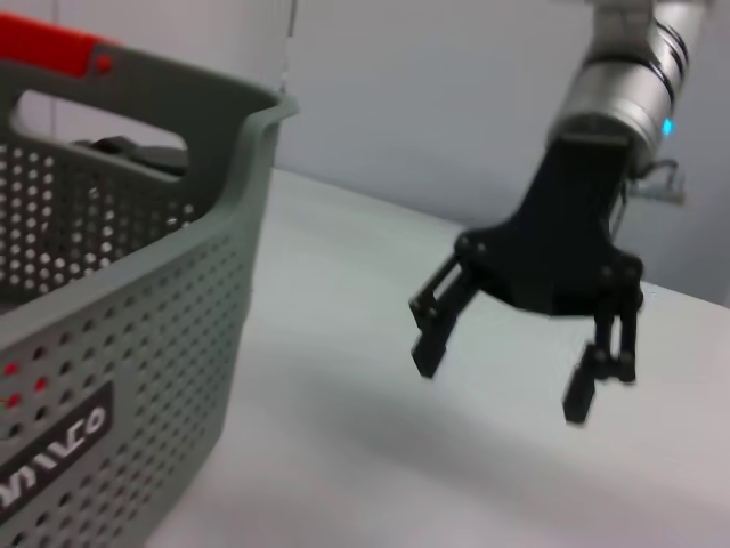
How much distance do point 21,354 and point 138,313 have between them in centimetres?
5.3

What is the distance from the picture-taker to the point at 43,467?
21.2 centimetres

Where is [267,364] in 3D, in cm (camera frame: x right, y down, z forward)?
(-6.2, 5.9, 47.7)

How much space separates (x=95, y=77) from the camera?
0.37 meters

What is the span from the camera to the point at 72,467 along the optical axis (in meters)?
0.23

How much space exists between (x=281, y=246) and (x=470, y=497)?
1.140ft

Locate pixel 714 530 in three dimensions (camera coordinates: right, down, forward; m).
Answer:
(0.212, 0.149, 0.416)

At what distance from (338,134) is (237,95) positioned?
21.31 inches

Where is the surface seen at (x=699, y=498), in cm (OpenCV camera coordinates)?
(21.6, 13.8, 44.2)

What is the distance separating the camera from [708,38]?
2.552ft

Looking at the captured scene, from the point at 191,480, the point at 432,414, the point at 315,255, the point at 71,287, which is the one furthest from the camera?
the point at 315,255

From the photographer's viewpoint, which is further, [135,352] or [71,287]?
[135,352]

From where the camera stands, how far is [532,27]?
786mm

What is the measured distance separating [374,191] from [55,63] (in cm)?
54.7

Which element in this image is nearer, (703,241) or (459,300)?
(459,300)

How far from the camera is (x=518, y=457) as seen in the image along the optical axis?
1.448 feet

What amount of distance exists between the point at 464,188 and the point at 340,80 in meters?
0.20

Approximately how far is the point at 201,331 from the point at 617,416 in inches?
13.57

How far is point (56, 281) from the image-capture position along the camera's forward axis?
1.389ft

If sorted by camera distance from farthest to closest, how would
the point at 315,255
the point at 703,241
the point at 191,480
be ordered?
the point at 703,241
the point at 315,255
the point at 191,480

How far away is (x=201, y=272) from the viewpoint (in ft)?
0.91

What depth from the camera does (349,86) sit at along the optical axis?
2.810ft

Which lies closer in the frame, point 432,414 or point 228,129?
point 228,129
